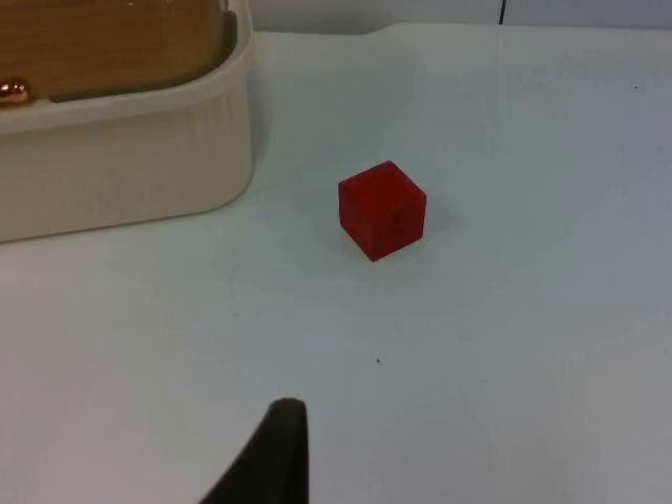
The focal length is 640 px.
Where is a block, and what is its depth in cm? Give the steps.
Position in the image: (382, 208)
Opposite edges: (363, 171), (402, 248)
Size in pixels = √((402 − 363)² + (248 − 171)²) = 86 px
Physical size ≈ 6.7 cm
Distance from the camera = focal length × physical size / size in pixels = 640 × 6.7 / 86 = 49.9 cm
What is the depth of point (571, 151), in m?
0.580
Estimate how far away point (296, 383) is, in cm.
42.8
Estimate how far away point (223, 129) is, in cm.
48.6
